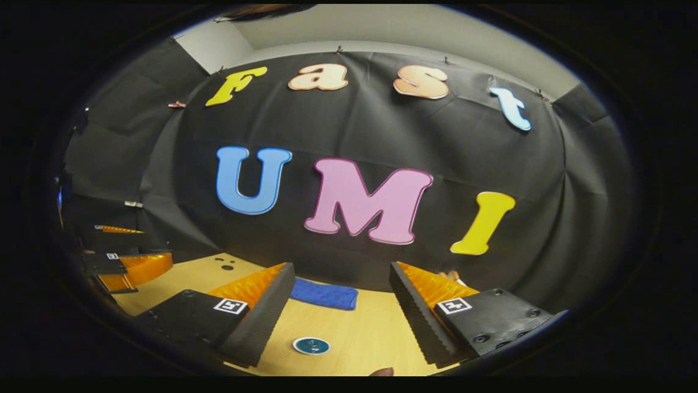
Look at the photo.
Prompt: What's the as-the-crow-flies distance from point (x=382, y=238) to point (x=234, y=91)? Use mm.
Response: 905

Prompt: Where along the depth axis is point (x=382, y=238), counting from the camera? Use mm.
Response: 588

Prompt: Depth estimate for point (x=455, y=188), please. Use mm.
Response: 540

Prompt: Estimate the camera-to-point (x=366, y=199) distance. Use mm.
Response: 573

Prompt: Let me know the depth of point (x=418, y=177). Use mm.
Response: 550

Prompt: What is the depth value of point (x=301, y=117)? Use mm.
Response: 567

